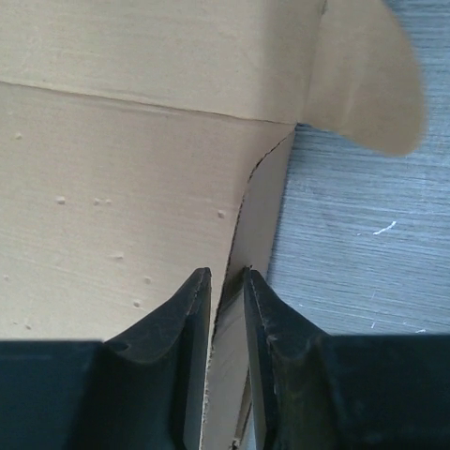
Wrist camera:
How far is the cardboard at pixel 114,136 beyond where the jaws currently end, along the gripper axis in centimetres?
8.1
If you want to line up with the cardboard at pixel 114,136, is it a left or a right move?
left
